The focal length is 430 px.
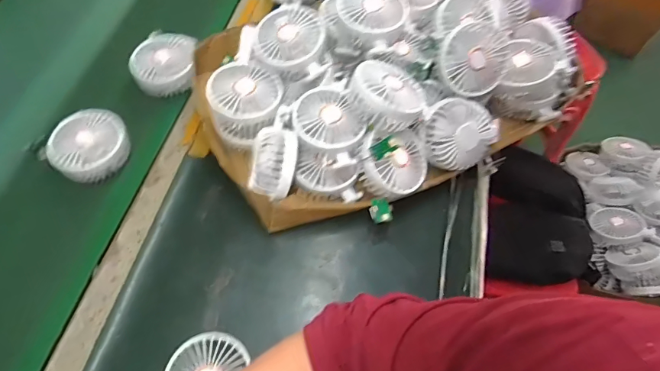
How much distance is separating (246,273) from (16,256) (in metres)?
0.301

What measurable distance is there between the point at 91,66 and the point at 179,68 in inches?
6.10

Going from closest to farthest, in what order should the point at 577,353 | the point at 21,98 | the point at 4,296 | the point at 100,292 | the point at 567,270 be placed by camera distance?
the point at 577,353
the point at 100,292
the point at 4,296
the point at 21,98
the point at 567,270

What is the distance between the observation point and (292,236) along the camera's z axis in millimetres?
544

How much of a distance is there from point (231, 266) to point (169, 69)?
0.296 metres

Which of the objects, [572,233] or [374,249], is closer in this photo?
[374,249]

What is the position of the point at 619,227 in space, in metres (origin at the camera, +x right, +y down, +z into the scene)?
(0.541, 0.078, 0.797)

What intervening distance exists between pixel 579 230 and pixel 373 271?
464mm

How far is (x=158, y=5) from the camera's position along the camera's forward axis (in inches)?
27.90

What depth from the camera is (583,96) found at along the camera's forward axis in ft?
1.941

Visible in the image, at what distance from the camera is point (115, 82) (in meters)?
0.642

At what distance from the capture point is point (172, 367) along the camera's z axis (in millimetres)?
436

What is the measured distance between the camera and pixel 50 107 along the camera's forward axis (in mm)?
606

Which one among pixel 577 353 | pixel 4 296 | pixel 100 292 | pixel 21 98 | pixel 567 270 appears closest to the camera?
pixel 577 353

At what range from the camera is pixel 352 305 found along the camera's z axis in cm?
40.7

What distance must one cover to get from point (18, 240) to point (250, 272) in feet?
1.008

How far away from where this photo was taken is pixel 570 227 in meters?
0.766

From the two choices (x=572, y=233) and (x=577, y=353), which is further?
(x=572, y=233)

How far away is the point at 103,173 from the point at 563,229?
29.43 inches

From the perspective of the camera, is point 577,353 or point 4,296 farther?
point 4,296

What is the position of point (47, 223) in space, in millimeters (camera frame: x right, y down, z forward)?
(-371, 50, 559)

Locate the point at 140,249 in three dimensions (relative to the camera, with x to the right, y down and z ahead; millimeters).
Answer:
(-220, 74, 497)

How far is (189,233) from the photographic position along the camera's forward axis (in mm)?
506
